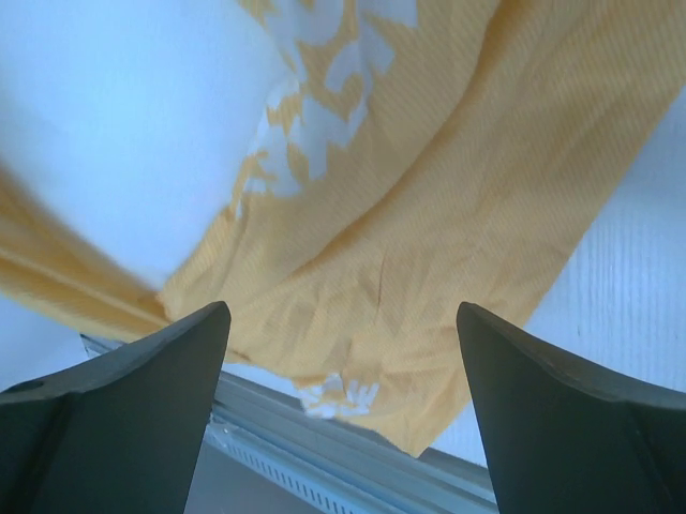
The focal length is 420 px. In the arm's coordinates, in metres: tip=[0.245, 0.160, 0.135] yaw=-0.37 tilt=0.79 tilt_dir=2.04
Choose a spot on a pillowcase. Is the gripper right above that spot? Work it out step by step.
Pillowcase: pixel (450, 193)
Spot straight below the gripper: (454, 235)
Error right in the image: about -0.002 m
Error up in the image: about 0.025 m
Image right, in the arm's axes = (cos(yaw), sin(yaw)) = (cos(-0.37), sin(-0.37)) = (0.932, -0.362)
Image up, in the arm's axes = (-sin(yaw), cos(yaw)) = (0.362, 0.932)
Move = error right * image right + error up * image up = -0.002 * (0.932, -0.362) + 0.025 * (0.362, 0.932) = (0.007, 0.024) m
Target = tip + move = (0.245, 0.160) + (0.007, 0.024) = (0.252, 0.184) m
Distance to move = sqrt(0.007^2 + 0.024^2) = 0.025 m
Lined up (within 0.02 m)? 0.025 >= 0.02, so no
